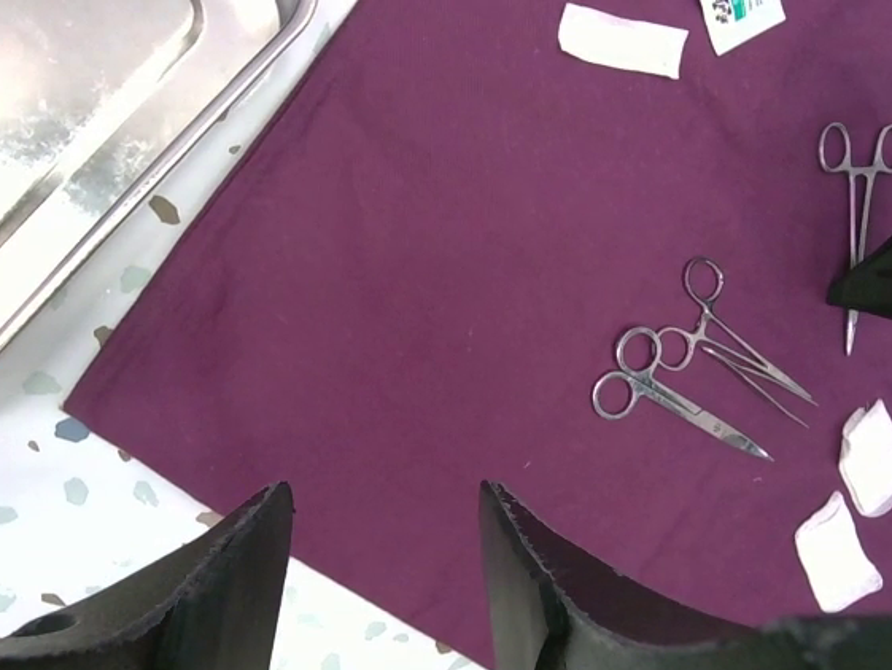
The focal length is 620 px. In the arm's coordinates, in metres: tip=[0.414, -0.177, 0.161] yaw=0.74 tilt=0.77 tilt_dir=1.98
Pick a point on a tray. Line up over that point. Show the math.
Tray: pixel (48, 112)
Spot straight below the gripper: (303, 403)
Gap right in the picture ≈ -0.097 m
Gap up in the picture ≈ 0.119 m
Picture right, in the arm's axes = (cos(yaw), sin(yaw)) = (cos(0.74), sin(0.74)) = (0.738, 0.674)
Picture up, in the arm's axes = (-sin(yaw), cos(yaw)) = (-0.674, 0.738)
Move = gap right * picture right + gap up * picture up = -0.097 * (0.738, 0.674) + 0.119 * (-0.674, 0.738) = (-0.152, 0.022) m
Goal = tip + move = (0.414, -0.177) + (-0.152, 0.022) = (0.262, -0.155) m
Length of the move = sqrt((-0.152)^2 + 0.022^2) = 0.154 m
Lined up before moving (within 0.02 m)? 0.154 >= 0.02, so no
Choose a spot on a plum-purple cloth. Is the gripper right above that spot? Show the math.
Plum-purple cloth: pixel (380, 327)
Spot straight below the gripper: (303, 403)
Gap right in the picture ≈ 0.036 m
Gap up in the picture ≈ 0.035 m
Picture right, in the arm's axes = (cos(yaw), sin(yaw)) = (cos(0.74), sin(0.74)) = (0.738, 0.674)
Picture up, in the arm's axes = (-sin(yaw), cos(yaw)) = (-0.674, 0.738)
Move = gap right * picture right + gap up * picture up = 0.036 * (0.738, 0.674) + 0.035 * (-0.674, 0.738) = (0.003, 0.050) m
Goal = tip + move = (0.414, -0.177) + (0.003, 0.050) = (0.417, -0.127) m
Length of the move = sqrt(0.003^2 + 0.050^2) = 0.050 m
Lined up (within 0.02 m)? 0.050 >= 0.02, so no
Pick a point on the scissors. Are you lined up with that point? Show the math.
Scissors: pixel (641, 381)
Spot straight below the gripper: (303, 403)
Gap right in the picture ≈ 0.183 m
Gap up in the picture ≈ 0.005 m
Picture right, in the arm's axes = (cos(yaw), sin(yaw)) = (cos(0.74), sin(0.74)) = (0.738, 0.674)
Picture up, in the arm's axes = (-sin(yaw), cos(yaw)) = (-0.674, 0.738)
Move = gap right * picture right + gap up * picture up = 0.183 * (0.738, 0.674) + 0.005 * (-0.674, 0.738) = (0.132, 0.127) m
Goal = tip + move = (0.414, -0.177) + (0.132, 0.127) = (0.546, -0.050) m
Length of the move = sqrt(0.132^2 + 0.127^2) = 0.183 m
Lined up (within 0.02 m)? 0.183 >= 0.02, so no
